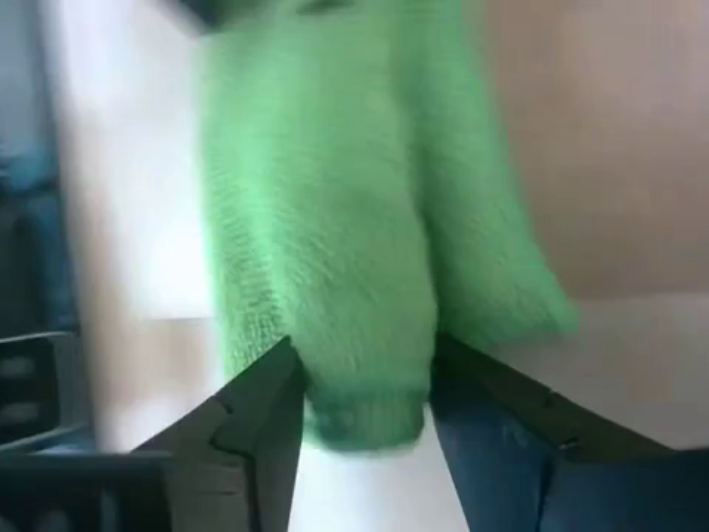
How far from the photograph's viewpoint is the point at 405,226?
9.5cm

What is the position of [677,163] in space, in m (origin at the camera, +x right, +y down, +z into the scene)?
(0.051, -0.016, 0.079)

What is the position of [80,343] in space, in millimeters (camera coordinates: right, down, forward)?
(-120, 34, 201)

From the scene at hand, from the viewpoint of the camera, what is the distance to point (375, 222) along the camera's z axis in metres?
0.094

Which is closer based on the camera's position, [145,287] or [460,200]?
[460,200]

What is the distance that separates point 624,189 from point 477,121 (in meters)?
0.029

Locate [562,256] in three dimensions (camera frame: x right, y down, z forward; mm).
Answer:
(38, -2, 90)

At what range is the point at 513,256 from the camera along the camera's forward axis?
0.094m

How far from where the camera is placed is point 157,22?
15.2 centimetres

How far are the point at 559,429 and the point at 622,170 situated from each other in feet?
0.148

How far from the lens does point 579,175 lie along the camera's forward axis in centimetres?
8.7

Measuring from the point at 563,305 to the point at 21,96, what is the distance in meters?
0.243

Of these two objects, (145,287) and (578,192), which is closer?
(578,192)

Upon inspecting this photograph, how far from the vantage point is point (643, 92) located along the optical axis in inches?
3.17

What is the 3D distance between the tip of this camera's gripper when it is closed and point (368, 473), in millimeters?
34

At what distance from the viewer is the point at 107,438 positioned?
193mm

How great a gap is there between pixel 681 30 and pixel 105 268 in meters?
0.187

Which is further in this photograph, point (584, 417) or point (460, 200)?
point (460, 200)

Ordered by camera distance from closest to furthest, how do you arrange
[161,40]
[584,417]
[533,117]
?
[584,417], [533,117], [161,40]

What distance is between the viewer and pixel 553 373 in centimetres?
9.2

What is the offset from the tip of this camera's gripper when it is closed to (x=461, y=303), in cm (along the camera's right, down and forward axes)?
(1.9, -1.1, -1.1)

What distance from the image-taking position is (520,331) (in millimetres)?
95

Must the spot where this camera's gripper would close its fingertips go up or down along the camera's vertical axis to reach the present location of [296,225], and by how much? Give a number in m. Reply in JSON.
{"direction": "up", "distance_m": 0.027}

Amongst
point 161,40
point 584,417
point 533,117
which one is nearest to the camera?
point 584,417

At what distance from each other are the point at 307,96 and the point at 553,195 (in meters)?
0.051

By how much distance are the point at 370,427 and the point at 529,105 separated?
0.221 feet

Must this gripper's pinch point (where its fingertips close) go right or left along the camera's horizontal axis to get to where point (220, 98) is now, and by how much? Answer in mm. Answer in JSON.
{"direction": "left", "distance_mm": 34}
